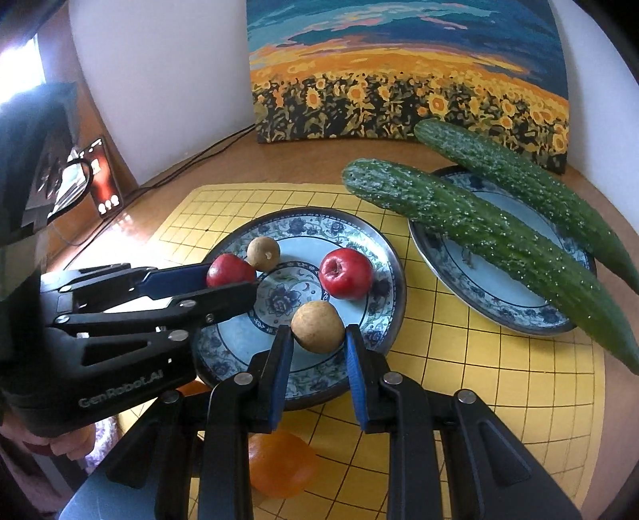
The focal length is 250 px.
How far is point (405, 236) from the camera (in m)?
0.178
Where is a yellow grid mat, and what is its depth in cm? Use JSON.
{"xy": [479, 380], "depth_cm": 10.6}
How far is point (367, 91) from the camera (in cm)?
26.3
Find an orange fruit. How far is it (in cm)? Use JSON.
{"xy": [280, 464], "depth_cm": 7.7}
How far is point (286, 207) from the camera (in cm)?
22.6
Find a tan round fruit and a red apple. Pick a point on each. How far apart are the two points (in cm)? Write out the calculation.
Tan round fruit: at (262, 253), depth ≈ 16.2 cm
Red apple: at (346, 273), depth ≈ 13.0 cm
Difference across the image ≈ 5.4 cm
Depth difference = 16.2 - 13.0 = 3.2 cm
Total distance = √(difference across the image² + depth difference²) = √(5.4² + 3.2²) = 6.3 cm
